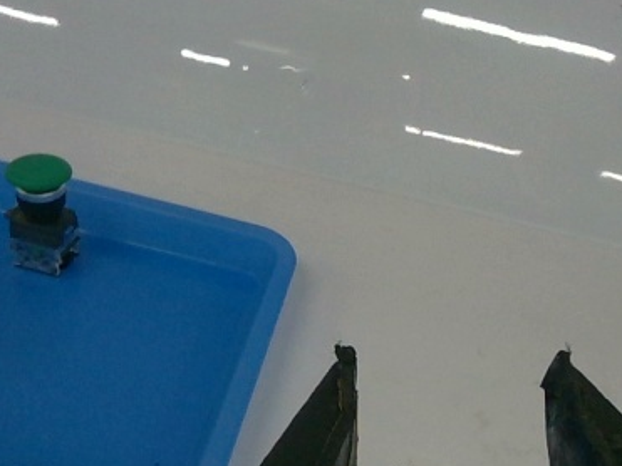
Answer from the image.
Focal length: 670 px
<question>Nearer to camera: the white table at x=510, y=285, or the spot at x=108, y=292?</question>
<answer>the spot at x=108, y=292</answer>
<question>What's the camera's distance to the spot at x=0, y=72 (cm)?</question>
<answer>66.4cm</answer>
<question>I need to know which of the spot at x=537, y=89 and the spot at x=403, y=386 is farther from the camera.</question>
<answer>the spot at x=537, y=89</answer>
